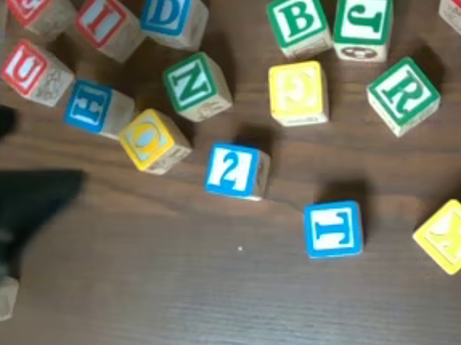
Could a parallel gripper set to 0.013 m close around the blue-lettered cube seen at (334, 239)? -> nope
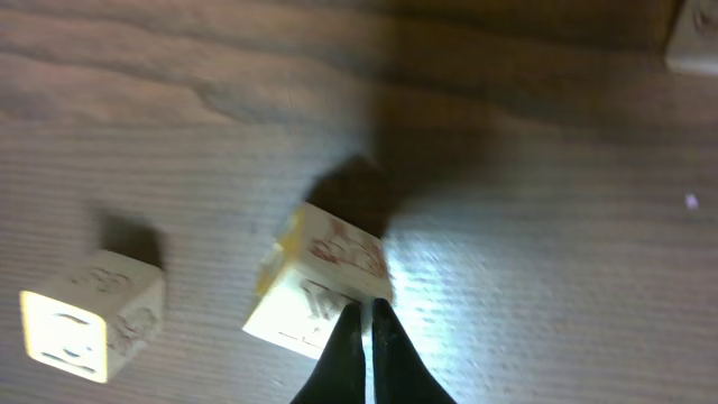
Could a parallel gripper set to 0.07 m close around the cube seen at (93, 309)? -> yep
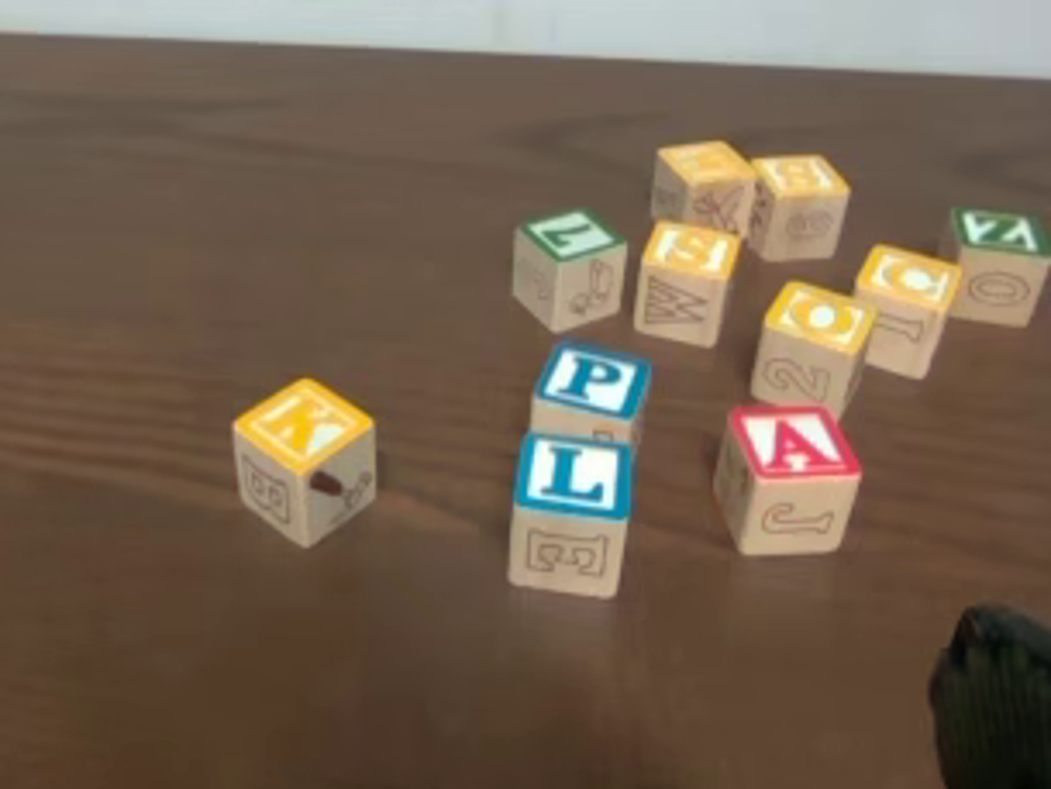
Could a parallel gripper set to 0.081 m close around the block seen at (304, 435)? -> yep
